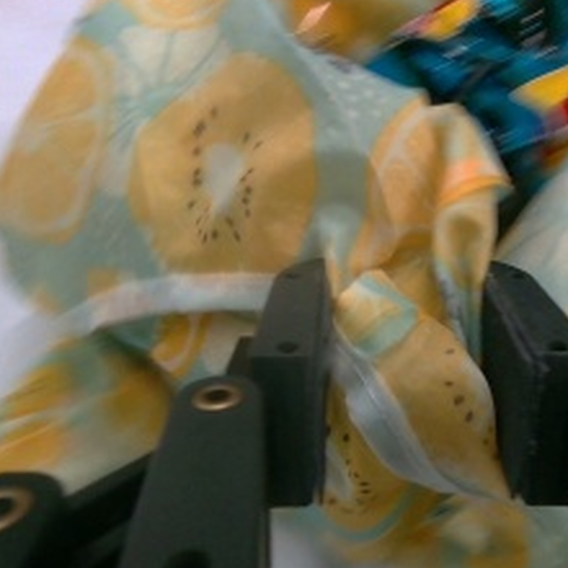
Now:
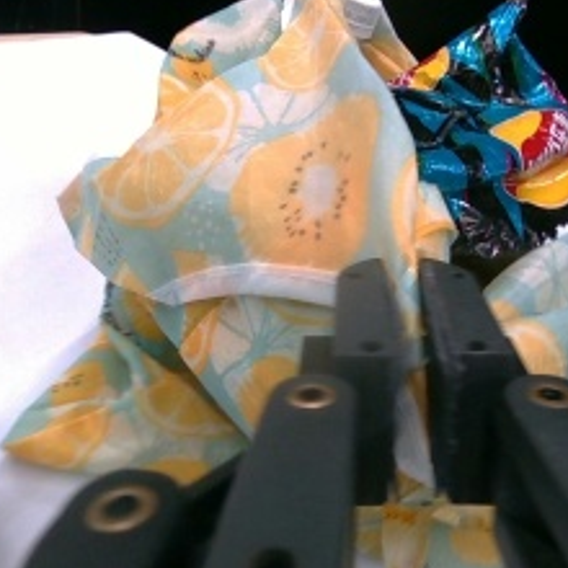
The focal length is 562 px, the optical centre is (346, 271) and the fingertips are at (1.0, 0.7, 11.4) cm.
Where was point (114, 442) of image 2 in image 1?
[74, 458]
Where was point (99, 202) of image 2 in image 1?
out of view
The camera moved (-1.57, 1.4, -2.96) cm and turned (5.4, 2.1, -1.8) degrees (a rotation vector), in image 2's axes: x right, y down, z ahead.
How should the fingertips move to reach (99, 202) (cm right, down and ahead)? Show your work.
Same point in image 1: out of view, so can't triangulate
Depth by eye ≈ 15.9 cm
Right of the camera = (x - centre x) · depth / focal length = (99 - 346) · 15.9 / 562 = -7.0 cm
Down from the camera = (y - centre y) · depth / focal length = (202 - 271) · 15.9 / 562 = -2.0 cm
Offset = (right, down, depth) - fingertips = (-7.0, -2.0, 15.9) - (1.0, 0.7, 11.4) = (-8.0, -2.7, 4.5) cm
Would closing now pinch that exact spot? no
